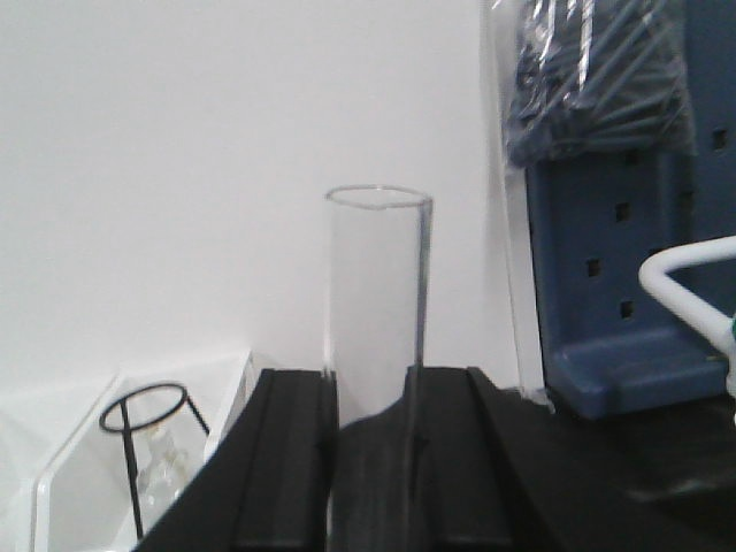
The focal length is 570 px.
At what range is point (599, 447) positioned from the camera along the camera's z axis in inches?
22.17

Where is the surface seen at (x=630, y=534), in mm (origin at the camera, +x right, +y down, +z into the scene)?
(29, 31, 64)

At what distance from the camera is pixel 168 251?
0.63 metres

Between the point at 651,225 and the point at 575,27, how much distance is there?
23.4 cm

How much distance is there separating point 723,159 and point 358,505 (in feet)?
2.13

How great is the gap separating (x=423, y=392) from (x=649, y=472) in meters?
0.51

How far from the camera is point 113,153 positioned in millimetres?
600

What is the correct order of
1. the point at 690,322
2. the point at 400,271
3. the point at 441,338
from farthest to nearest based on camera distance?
the point at 441,338 → the point at 690,322 → the point at 400,271

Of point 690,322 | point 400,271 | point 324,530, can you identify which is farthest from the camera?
point 690,322

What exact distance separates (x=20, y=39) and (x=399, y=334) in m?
0.62

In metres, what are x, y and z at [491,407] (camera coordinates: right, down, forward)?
(0.021, 0.025, 0.096)

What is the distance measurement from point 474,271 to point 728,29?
1.146ft

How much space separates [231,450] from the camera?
8.7cm

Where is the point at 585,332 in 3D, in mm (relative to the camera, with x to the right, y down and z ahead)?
(248, 86, 650)

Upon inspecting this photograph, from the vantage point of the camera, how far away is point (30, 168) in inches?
23.62

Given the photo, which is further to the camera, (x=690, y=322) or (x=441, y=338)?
(x=441, y=338)

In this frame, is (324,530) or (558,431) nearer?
(324,530)

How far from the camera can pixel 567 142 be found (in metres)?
0.52

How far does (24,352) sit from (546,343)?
596mm

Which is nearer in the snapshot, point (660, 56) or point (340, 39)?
point (660, 56)

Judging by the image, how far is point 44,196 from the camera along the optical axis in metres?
0.61

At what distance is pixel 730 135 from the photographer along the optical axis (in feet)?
1.96

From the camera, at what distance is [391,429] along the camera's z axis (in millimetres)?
101
